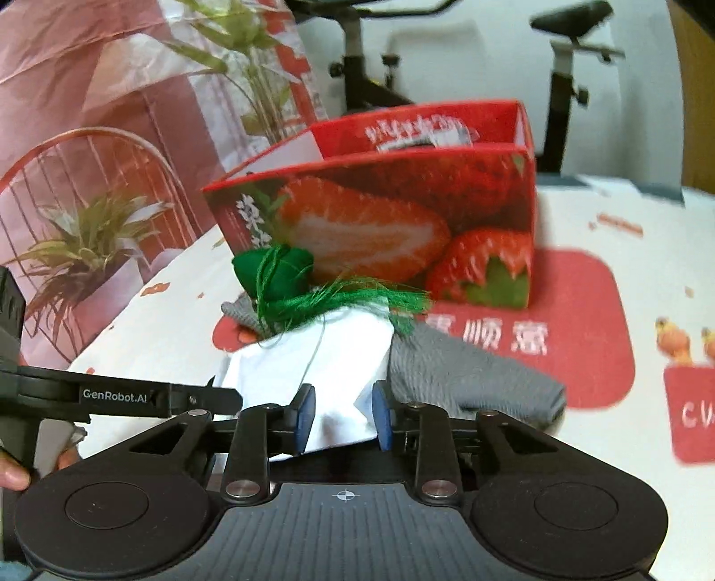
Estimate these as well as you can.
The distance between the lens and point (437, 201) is 21 cm.
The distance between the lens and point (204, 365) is 29 cm.
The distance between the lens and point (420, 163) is 19 cm.
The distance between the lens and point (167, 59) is 41 cm.
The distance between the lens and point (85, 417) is 12 cm.
